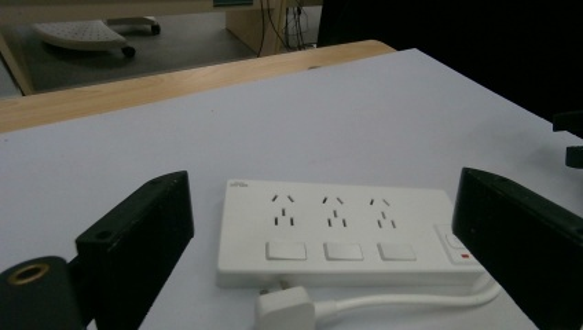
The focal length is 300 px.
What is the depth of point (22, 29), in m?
1.65
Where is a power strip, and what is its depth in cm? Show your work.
Pixel: (344, 230)
Opposite edges: (353, 186), (353, 285)
Apparent size = 285 - 186 = 99 px
Actual size ≈ 8.7 cm
Distance = focal length · actual size / apparent size = 300 · 8.7 / 99 = 26.4 cm
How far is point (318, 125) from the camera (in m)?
0.38
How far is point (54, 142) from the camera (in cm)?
29.2
